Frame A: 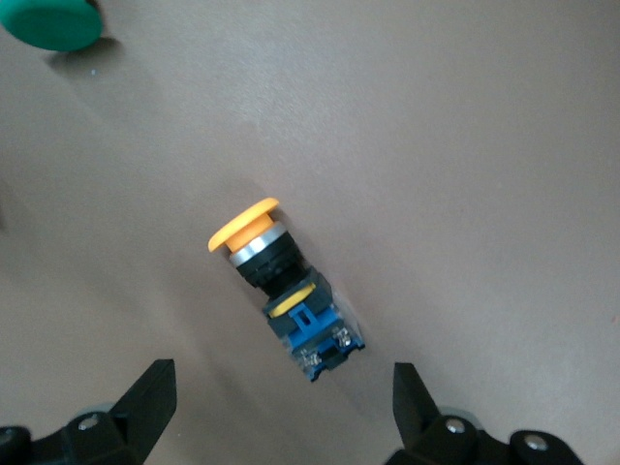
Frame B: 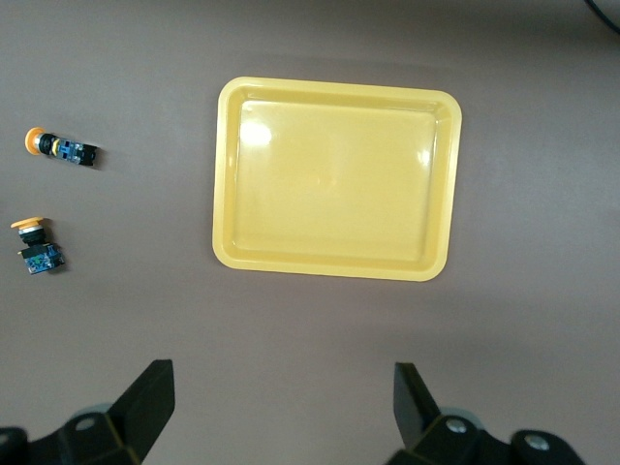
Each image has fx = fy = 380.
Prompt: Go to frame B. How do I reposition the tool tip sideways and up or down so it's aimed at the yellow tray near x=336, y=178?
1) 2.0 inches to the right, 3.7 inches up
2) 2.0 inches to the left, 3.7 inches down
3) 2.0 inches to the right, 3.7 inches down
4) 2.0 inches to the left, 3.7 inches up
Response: 1

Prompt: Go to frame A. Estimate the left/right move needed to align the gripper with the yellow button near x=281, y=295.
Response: 0.1 inches to the left.

